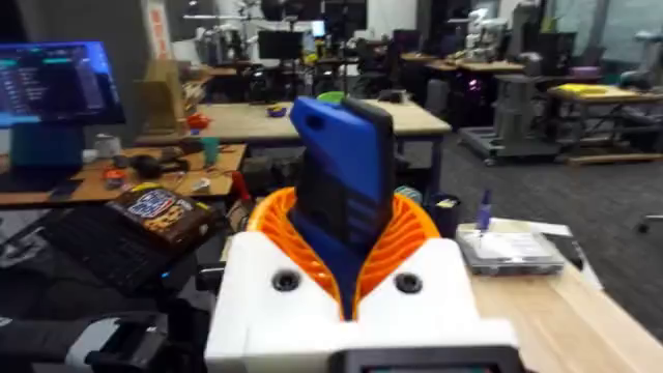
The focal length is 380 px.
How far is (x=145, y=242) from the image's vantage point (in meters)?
0.935

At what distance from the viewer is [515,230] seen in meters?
0.977

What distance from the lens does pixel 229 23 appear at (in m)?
5.694

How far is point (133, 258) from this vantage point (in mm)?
896

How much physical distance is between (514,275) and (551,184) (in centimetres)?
362.0

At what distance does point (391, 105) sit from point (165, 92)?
181.9 centimetres

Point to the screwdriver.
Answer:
[342, 187]

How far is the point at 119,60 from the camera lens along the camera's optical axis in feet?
8.741

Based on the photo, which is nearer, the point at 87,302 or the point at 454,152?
the point at 87,302

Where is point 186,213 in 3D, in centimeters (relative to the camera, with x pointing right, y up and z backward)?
(-38.0, -8.4, -97.1)

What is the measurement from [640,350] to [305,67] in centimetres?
603.8

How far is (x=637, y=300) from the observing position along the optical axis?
2.248 m

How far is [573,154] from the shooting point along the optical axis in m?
4.714

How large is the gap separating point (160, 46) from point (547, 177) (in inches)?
161.51

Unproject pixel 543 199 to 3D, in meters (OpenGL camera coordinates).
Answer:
(1.974, -0.173, -3.599)

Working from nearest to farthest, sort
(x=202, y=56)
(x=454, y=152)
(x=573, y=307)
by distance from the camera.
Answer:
(x=573, y=307)
(x=454, y=152)
(x=202, y=56)

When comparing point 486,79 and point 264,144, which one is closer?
point 264,144

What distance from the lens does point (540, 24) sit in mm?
5239
